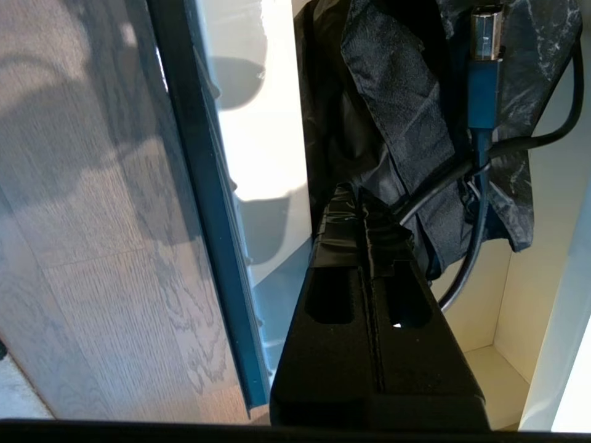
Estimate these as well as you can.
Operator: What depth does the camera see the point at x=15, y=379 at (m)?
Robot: About 0.578 metres from the camera.
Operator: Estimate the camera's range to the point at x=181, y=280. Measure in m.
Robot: About 0.588 metres.
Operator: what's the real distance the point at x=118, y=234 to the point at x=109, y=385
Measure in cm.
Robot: That's roughly 26.6 centimetres.
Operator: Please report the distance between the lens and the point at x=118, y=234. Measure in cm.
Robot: Approximately 53.3 centimetres.
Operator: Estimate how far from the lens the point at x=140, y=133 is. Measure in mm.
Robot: 494 millimetres from the camera.
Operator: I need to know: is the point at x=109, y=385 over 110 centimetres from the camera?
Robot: no
